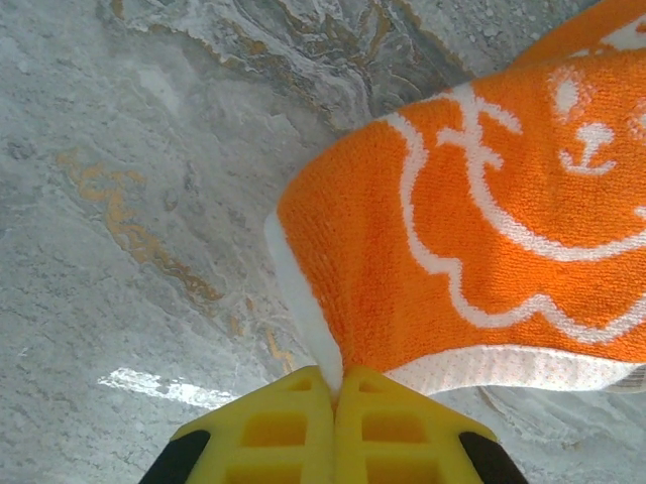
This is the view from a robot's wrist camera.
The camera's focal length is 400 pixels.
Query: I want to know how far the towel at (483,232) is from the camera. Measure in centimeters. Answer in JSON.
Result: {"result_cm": 13.5}
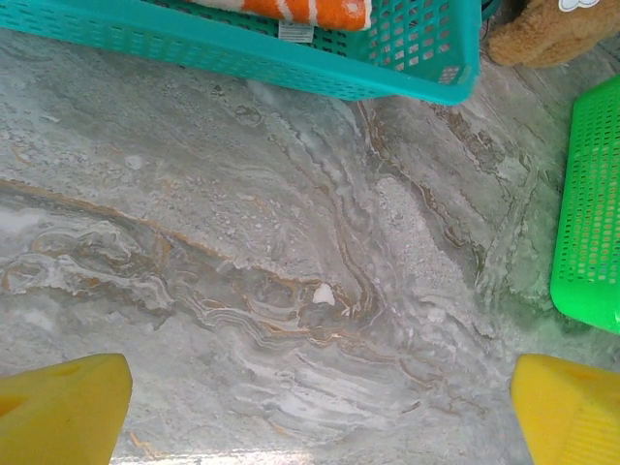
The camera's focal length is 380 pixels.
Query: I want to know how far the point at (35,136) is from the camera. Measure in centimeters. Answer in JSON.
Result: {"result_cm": 23.5}
